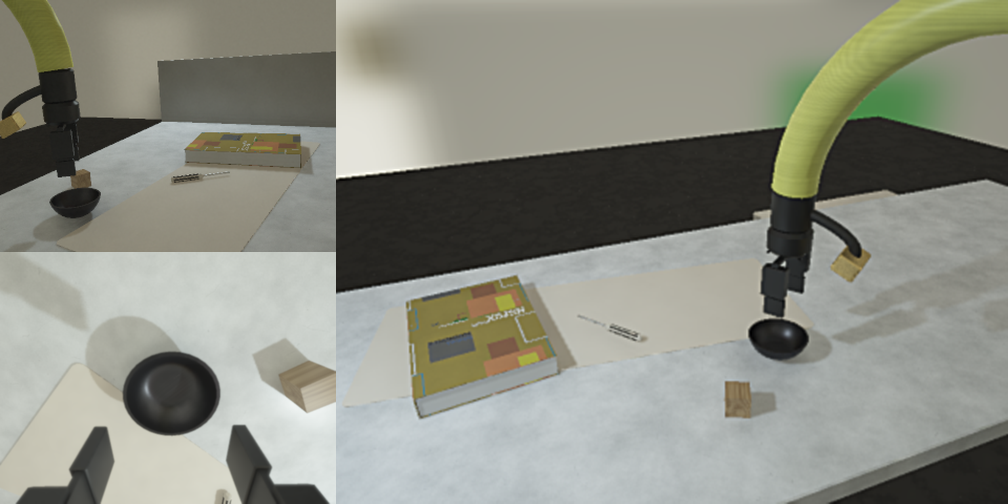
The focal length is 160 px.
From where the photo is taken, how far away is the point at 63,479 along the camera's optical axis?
0.719 feet

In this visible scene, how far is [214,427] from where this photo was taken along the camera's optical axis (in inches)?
7.36

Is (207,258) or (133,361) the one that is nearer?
(207,258)

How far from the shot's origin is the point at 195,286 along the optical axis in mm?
128

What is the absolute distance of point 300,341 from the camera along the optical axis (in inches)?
5.79

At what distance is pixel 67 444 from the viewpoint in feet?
0.633

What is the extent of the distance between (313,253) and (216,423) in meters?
0.165

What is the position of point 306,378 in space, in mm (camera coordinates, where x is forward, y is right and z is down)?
(139, 117, 0)

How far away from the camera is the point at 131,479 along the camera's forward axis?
0.723 feet

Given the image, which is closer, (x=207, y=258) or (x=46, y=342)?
(x=207, y=258)

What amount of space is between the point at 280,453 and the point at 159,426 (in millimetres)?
166

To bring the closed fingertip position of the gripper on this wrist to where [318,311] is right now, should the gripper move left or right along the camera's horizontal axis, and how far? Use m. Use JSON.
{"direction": "right", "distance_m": 0.124}

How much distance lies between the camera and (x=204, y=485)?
0.747 feet

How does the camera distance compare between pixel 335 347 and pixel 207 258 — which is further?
pixel 335 347

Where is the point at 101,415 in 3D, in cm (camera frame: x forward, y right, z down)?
(17.6, -7.2, 4.1)

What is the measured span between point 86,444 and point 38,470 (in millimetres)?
212

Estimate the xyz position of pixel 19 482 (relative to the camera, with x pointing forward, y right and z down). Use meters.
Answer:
(0.220, -0.199, 0.139)

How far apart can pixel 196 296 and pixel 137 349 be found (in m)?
0.066

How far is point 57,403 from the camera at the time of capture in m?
0.169

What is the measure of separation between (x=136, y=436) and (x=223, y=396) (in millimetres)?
108

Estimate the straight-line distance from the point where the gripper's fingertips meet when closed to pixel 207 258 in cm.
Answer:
13.0

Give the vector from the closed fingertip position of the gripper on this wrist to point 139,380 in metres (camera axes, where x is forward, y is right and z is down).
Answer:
(0.059, -0.026, -0.034)

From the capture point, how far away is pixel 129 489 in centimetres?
22.9
